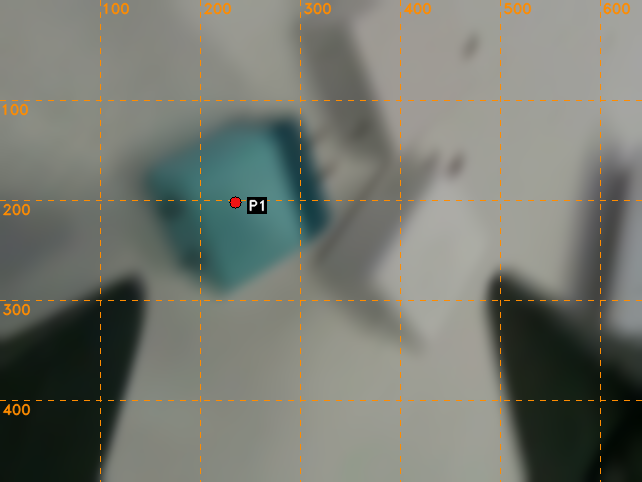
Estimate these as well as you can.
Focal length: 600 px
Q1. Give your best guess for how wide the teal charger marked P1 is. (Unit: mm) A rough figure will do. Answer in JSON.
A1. {"result_mm": 49}

